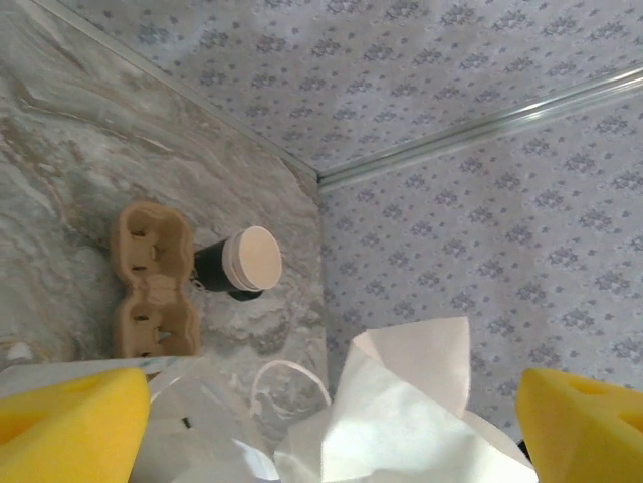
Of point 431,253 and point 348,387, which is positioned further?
point 431,253

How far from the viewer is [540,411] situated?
8.4 centimetres

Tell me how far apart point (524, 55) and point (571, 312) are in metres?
0.460

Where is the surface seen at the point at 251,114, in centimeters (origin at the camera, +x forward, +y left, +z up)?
(77.8, 14.8, 25.3)

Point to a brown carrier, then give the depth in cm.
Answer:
[151, 277], 47.7 cm

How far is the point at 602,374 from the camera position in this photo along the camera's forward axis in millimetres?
660

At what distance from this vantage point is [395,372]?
16.2 centimetres

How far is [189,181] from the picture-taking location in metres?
0.630

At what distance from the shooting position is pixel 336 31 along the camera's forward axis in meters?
0.599

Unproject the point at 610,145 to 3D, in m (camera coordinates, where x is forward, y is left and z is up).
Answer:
(0.727, -0.530, 0.180)

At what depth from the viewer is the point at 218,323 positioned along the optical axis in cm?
62.1

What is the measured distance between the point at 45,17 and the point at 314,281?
0.633 m

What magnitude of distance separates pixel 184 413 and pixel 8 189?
316mm

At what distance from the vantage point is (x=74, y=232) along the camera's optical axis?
1.510 feet

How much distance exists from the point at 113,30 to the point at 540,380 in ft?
2.244

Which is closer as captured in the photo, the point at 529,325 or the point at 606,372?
the point at 606,372

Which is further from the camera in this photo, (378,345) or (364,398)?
(378,345)

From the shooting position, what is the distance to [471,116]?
32.87 inches
